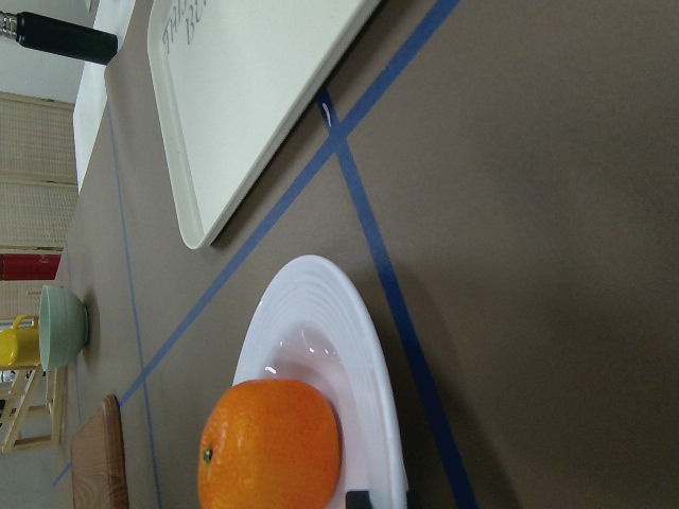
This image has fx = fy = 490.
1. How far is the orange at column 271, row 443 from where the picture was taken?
Approximately 0.183m.
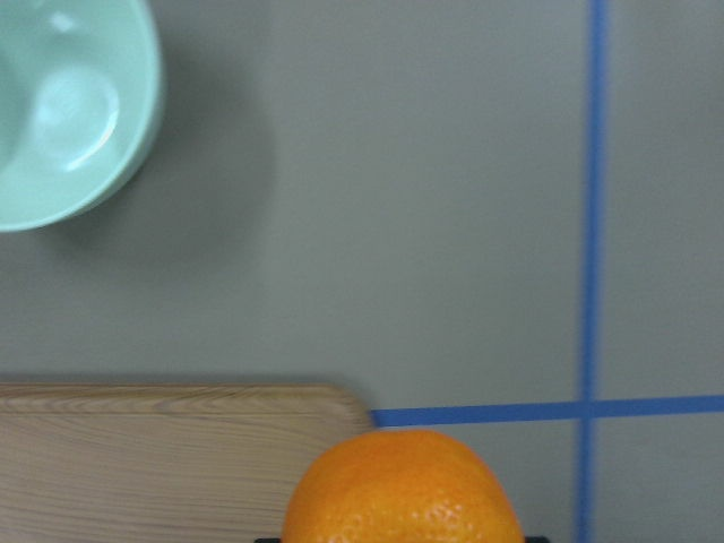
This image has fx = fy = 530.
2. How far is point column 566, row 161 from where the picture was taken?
Approximately 0.295m.
